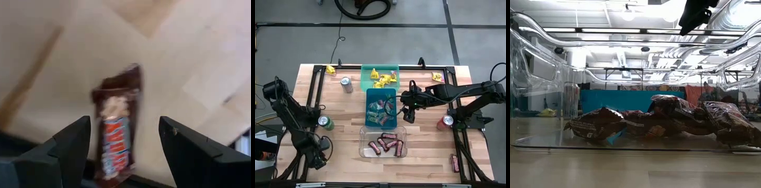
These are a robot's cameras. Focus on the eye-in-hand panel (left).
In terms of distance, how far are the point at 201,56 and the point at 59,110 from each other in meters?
0.105

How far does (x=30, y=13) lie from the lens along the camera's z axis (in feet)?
0.271

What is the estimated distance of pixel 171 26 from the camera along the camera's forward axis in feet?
0.344

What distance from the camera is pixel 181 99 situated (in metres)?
0.136

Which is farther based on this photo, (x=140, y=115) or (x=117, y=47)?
(x=140, y=115)

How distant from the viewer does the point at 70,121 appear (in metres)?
0.121

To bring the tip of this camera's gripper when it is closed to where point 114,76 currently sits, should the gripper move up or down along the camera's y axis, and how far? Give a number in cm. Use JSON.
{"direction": "up", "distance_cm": 3.2}

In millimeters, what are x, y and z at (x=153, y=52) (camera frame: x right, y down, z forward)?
(18, -27, 111)

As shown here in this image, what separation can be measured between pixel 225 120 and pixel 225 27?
8.7cm

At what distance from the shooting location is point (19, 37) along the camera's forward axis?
0.284ft

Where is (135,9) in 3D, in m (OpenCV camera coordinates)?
(0.005, -0.047, 0.095)

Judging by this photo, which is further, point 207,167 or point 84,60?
point 84,60

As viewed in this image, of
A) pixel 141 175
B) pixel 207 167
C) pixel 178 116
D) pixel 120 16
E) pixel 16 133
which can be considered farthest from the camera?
pixel 141 175

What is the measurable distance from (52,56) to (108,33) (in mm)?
35

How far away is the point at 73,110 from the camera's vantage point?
118 millimetres

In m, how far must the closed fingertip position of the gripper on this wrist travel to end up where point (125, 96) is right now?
0.019

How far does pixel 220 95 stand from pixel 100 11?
0.378 ft

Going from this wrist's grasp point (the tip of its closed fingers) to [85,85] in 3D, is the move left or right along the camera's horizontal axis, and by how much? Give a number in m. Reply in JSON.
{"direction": "left", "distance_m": 0.027}

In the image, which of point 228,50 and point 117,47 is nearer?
point 117,47

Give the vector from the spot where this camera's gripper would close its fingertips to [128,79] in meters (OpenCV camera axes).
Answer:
(0.001, -0.030, 0.004)

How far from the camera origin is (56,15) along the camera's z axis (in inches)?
3.40

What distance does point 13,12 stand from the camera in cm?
8.1

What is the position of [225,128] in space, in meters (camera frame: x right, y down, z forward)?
(0.094, 0.033, 0.168)

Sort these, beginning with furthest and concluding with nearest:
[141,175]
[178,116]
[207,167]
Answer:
[141,175], [178,116], [207,167]

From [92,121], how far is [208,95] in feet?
0.308

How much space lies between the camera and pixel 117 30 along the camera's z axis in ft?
0.321
